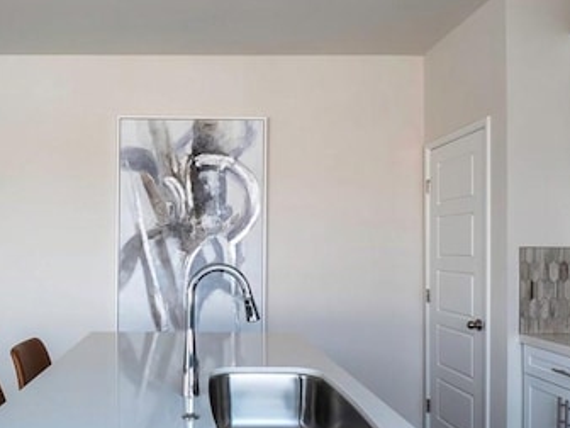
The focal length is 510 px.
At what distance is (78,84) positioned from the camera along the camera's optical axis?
3.53 metres

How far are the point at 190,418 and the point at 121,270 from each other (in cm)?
240

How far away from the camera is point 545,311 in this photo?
296cm

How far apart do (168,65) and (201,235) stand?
4.04 feet

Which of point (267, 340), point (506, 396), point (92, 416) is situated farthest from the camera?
point (506, 396)

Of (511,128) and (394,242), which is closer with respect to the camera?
(511,128)

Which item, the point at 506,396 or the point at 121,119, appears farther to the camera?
the point at 121,119

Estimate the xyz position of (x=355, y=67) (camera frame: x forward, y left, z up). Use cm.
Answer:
(388, -46, 103)

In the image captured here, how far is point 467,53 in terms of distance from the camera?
3.38 meters

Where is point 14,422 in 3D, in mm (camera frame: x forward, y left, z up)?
(1128, 655, -506)

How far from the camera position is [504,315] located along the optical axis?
292 cm

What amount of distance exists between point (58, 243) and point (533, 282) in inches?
114

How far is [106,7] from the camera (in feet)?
9.41

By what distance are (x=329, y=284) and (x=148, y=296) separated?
128 centimetres

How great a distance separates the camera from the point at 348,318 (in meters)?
3.73

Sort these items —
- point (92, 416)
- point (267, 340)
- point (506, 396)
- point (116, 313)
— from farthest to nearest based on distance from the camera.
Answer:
point (116, 313), point (506, 396), point (267, 340), point (92, 416)

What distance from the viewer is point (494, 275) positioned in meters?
3.03

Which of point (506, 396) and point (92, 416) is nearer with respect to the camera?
point (92, 416)

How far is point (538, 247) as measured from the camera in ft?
9.75

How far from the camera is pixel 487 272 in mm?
3070

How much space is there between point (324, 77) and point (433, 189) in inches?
42.6

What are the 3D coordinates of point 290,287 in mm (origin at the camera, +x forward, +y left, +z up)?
(3682, -20, -527)

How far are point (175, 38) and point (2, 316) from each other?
88.8 inches
